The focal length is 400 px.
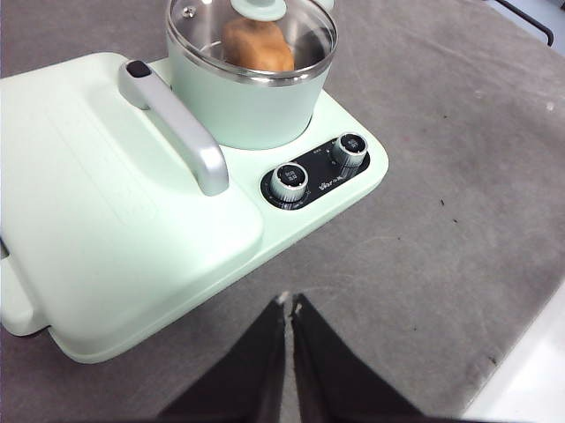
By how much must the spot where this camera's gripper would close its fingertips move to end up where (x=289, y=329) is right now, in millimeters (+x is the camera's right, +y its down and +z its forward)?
(-1, 78, 243)

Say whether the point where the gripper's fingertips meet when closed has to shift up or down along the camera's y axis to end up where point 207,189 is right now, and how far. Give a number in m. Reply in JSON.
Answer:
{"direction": "up", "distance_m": 0.047}

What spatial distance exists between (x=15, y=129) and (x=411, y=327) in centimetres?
39.0

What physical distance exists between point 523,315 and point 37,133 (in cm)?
48.9

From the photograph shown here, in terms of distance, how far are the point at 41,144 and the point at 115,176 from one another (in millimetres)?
66

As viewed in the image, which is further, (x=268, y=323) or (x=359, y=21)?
(x=359, y=21)

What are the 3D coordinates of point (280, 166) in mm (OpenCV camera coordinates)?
(-8, -42, 376)

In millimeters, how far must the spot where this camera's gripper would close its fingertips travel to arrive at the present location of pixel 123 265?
196

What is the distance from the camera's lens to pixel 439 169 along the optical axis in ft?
1.70

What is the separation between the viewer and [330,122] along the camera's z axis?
17.76 inches

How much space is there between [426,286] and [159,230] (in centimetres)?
27.5

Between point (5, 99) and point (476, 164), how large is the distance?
1.739 ft

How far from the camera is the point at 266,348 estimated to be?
0.290ft

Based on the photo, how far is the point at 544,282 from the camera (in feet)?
1.47

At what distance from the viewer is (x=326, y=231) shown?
432 mm

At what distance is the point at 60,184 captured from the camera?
1.002ft

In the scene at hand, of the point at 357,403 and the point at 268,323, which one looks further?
the point at 268,323

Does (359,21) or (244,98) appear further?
(359,21)

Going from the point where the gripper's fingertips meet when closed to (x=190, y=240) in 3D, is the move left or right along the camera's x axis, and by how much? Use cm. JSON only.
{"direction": "left", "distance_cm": 7.5}

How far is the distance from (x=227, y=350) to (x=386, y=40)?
21.72 inches

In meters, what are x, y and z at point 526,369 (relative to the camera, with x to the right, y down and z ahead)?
(0.228, 0.152, 0.386)

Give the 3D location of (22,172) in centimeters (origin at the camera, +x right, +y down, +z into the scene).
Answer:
(-20.2, -3.0, 30.6)

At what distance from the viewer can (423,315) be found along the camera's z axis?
0.40 m

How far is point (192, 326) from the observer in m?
0.35

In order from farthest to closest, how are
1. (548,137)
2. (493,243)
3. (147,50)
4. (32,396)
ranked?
1. (548,137)
2. (147,50)
3. (493,243)
4. (32,396)

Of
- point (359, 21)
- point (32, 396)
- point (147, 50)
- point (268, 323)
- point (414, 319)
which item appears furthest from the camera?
point (359, 21)

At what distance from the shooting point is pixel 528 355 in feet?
1.30
